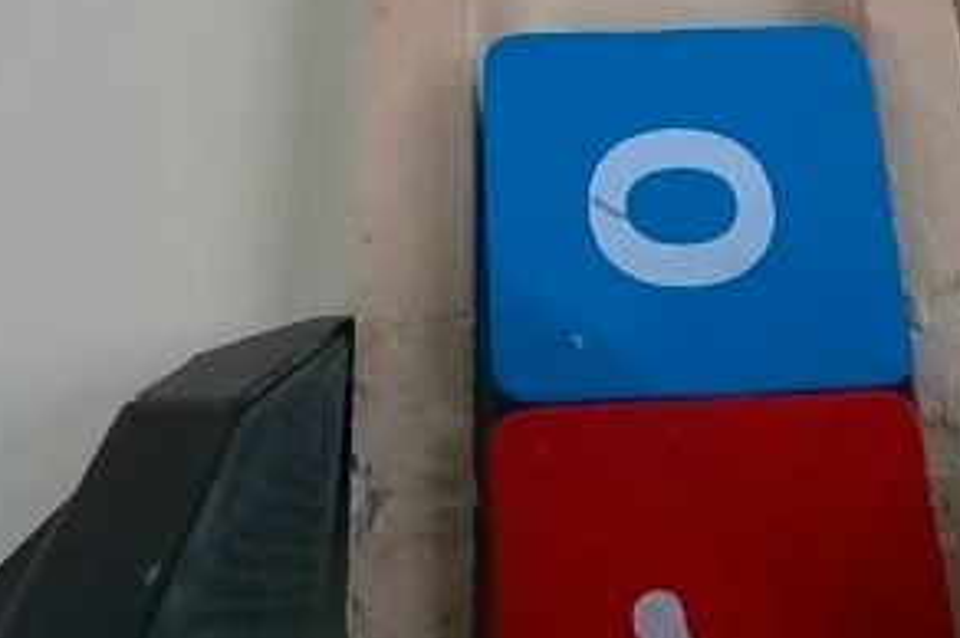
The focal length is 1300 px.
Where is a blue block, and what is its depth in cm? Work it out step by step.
Location: (685, 218)
Edge pixels: (485, 221), (889, 204)
Span in pixels = sqrt((889 - 485)^2 + (221 - 204)^2) = 404 px
Actual span: about 3.0 cm
Distance = focal length * actual span / span in pixels = 1300 * 3.0 / 404 = 9.7 cm
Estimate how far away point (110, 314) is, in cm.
11.1
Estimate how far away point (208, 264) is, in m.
0.11
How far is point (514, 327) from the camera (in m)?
0.09
